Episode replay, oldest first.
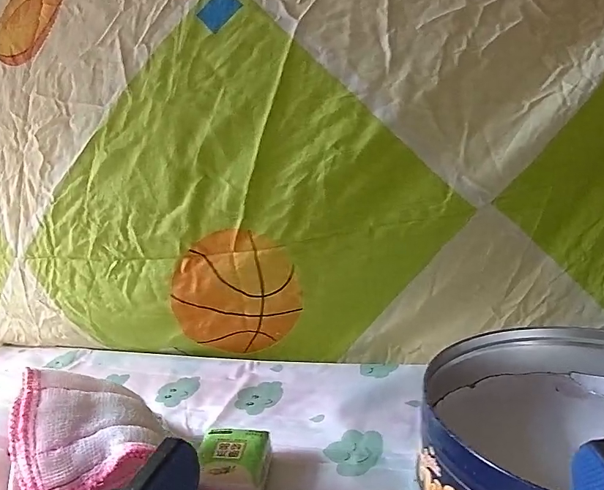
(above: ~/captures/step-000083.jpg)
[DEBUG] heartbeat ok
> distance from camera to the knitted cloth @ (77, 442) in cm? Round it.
Maybe 22 cm.
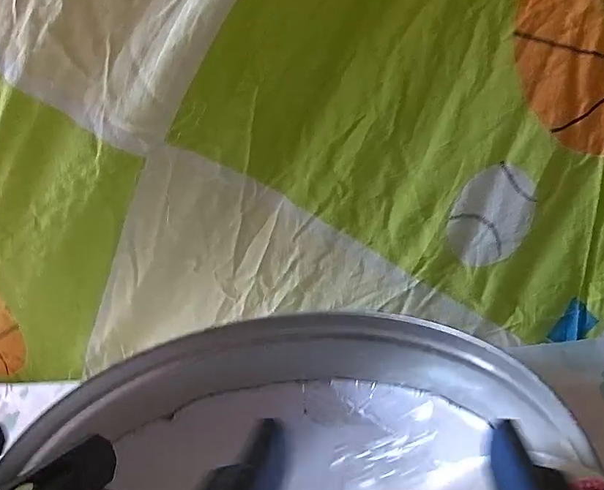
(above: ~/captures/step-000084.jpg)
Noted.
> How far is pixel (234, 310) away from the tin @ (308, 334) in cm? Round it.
It's about 8 cm.
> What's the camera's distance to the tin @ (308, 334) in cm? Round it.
27 cm from the camera.
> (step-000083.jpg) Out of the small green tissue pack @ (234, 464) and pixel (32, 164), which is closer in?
The small green tissue pack @ (234, 464), I think.
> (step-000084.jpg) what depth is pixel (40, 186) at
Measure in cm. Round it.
The camera is 29 cm from pixel (40, 186).
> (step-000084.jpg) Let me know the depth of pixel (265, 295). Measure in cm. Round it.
That's 32 cm.
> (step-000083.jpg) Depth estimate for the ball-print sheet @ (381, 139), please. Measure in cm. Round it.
Somewhere near 40 cm.
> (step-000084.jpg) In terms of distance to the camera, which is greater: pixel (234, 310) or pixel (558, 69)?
The more distant is pixel (234, 310).
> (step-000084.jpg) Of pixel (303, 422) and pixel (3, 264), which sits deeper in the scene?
Pixel (3, 264), it's more distant.
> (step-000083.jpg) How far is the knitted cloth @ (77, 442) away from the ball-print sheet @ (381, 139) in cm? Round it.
Roughly 34 cm in a straight line.
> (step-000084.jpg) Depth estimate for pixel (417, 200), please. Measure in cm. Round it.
It's roughly 28 cm from the lens.
